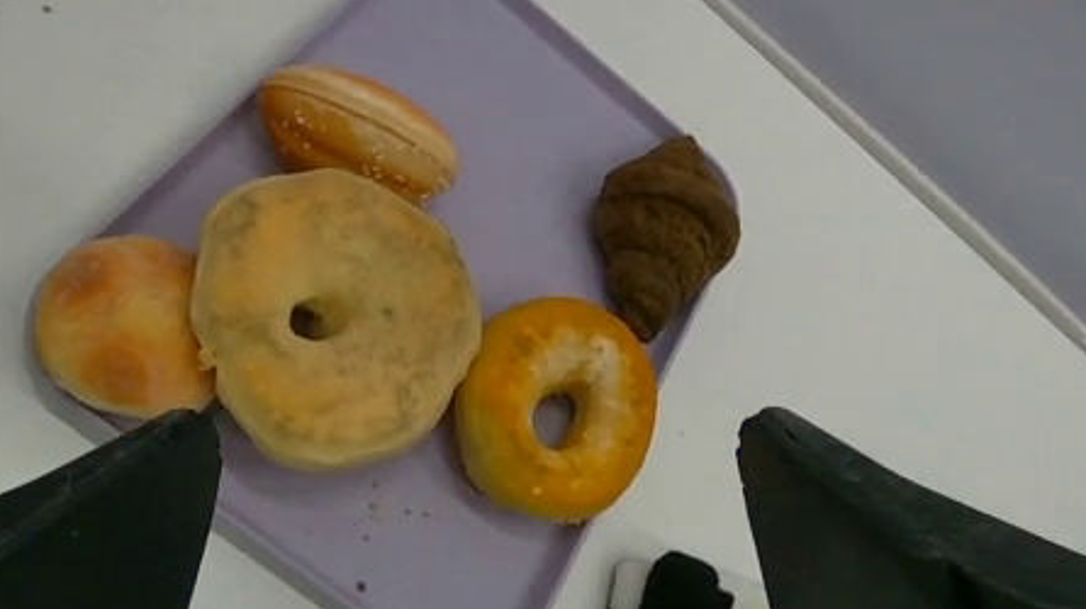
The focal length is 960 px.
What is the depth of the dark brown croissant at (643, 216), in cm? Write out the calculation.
Physical size ≈ 6.6 cm
Opposite edges: (607, 180), (707, 280)
Apparent size = sqrt((707 - 607)^2 + (280 - 180)^2) = 141 px
Distance from the camera = focal length * physical size / apparent size = 960 * 6.6 / 141 = 44.9 cm
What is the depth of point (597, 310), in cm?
40.2
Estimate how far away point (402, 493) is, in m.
0.367
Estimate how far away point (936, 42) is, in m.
0.575
